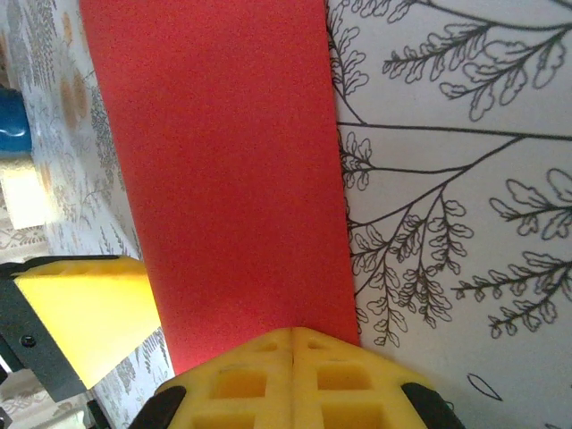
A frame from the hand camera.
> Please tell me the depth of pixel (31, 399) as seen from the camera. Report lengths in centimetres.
60.0 centimetres
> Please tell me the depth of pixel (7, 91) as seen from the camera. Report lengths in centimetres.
42.4 centimetres
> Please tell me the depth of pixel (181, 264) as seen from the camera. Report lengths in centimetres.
12.5 centimetres
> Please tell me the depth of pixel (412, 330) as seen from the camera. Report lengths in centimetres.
6.8 centimetres
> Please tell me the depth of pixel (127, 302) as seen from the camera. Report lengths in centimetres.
14.4 centimetres
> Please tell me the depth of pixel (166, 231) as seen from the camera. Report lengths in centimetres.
12.8 centimetres
